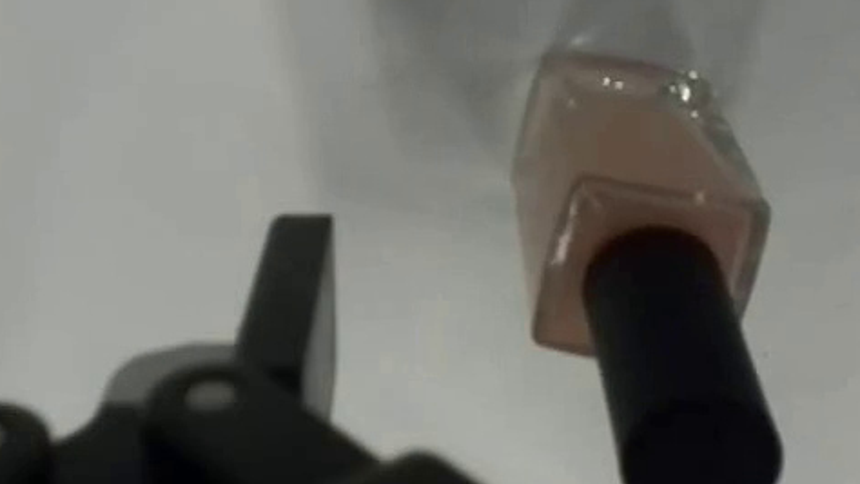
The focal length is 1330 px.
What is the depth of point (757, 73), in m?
0.210
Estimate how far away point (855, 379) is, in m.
0.234
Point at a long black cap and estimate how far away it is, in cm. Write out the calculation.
Location: (684, 388)
Edge pixels: (604, 394), (751, 362)
Span in pixels = sqrt((751 - 604)^2 + (394 - 362)^2) = 150 px
Actual span ≈ 1.6 cm
Depth = focal length * actual span / span in pixels = 1330 * 1.6 / 150 = 14.2 cm
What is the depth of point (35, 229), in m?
0.219
